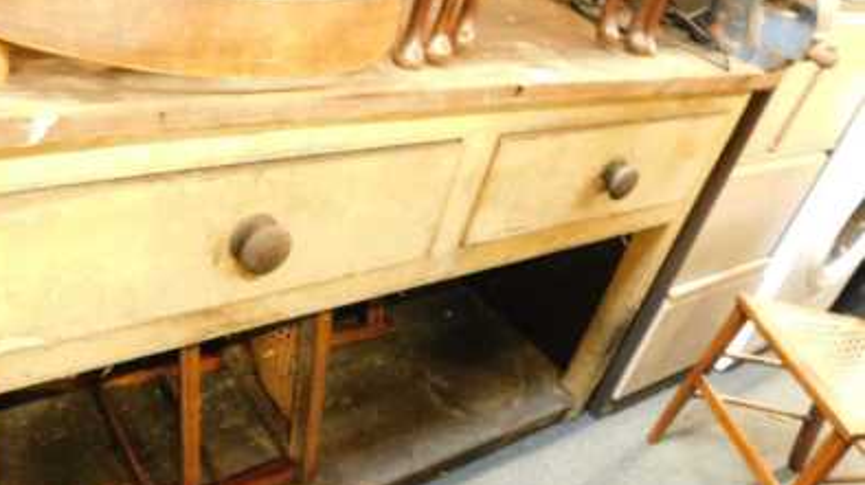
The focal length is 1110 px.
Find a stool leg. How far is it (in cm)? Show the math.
Pixel: (310, 393)
Edge pixels: (301, 481), (317, 314)
Apparent size = sqrt((317 - 301)^2 + (481 - 314)^2) = 168 px
Actual size ≈ 31.0 cm
Distance from the camera = focal length * actual size / apparent size = 1110 * 31.0 / 168 = 204.8 cm
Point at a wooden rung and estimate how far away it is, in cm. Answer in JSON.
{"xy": [743, 444], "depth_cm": 231.6}
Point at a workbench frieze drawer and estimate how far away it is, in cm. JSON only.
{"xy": [194, 242], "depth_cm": 146.1}
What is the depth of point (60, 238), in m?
1.348
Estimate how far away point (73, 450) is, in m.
2.098
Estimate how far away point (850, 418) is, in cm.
204.1
